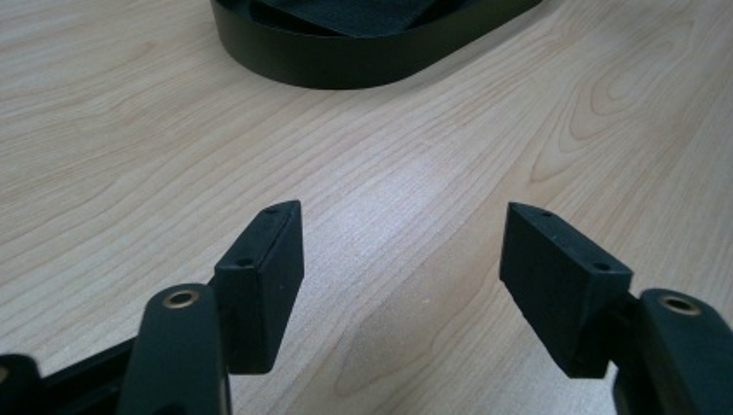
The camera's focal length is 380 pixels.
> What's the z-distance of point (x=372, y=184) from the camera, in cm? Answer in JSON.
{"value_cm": 17.1}
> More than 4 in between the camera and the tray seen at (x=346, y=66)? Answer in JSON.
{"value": true}
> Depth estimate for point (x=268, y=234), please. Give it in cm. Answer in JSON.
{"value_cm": 8.1}
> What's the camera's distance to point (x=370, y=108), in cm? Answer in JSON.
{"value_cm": 20.4}
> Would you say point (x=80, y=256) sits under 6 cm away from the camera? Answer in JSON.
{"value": false}
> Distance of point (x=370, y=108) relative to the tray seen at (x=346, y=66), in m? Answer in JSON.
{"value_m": 0.025}
